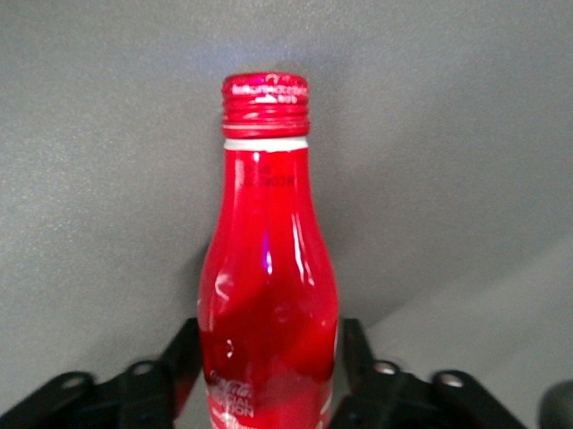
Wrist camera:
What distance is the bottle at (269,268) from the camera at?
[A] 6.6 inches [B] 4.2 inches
[B]

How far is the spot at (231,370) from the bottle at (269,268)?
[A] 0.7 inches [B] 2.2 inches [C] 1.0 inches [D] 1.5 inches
[D]

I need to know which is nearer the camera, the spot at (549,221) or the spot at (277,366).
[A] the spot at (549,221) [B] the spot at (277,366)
[B]

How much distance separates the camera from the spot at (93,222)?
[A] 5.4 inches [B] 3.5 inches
[A]

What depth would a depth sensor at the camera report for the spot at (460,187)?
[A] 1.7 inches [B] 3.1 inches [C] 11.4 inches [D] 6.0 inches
[D]

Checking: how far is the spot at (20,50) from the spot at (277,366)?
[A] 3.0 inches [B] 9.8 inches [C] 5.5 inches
[C]

